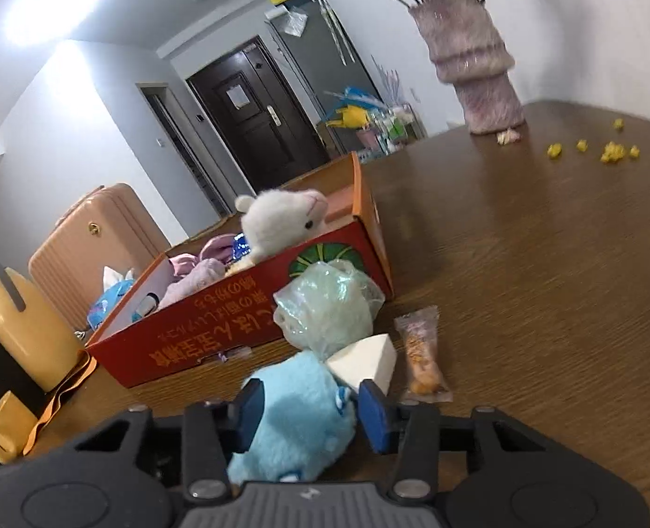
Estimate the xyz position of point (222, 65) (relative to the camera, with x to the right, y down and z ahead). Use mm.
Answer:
(-1354, -2765, 4064)

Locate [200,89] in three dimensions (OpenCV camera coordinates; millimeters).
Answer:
(-1673, -2479, 4202)

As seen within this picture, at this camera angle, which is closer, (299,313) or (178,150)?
(299,313)

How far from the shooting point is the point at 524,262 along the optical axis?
21.5 centimetres

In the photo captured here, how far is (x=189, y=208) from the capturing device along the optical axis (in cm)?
307.4

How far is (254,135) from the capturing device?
4.539 meters

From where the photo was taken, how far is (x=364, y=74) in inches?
105.29

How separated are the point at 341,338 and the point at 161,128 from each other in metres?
3.682

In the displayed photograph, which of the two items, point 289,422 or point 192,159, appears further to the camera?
point 192,159

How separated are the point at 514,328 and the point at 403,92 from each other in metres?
2.069

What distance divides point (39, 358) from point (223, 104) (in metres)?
4.609

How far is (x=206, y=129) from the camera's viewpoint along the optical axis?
13.955ft

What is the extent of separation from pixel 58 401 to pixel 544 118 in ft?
2.992

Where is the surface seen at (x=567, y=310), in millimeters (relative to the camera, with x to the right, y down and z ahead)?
(140, 22, 164)

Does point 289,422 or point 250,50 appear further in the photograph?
point 250,50

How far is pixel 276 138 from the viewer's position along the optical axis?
456.5 centimetres

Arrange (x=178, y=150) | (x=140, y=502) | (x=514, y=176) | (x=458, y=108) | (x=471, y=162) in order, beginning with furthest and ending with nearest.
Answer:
(x=178, y=150) → (x=458, y=108) → (x=471, y=162) → (x=514, y=176) → (x=140, y=502)

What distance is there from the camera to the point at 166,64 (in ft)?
12.456

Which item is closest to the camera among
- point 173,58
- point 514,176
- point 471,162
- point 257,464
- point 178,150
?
point 257,464

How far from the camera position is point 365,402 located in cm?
11.3

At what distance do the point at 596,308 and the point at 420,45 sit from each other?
1419 millimetres

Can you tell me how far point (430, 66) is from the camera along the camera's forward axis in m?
1.236

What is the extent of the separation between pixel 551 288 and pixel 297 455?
176 millimetres
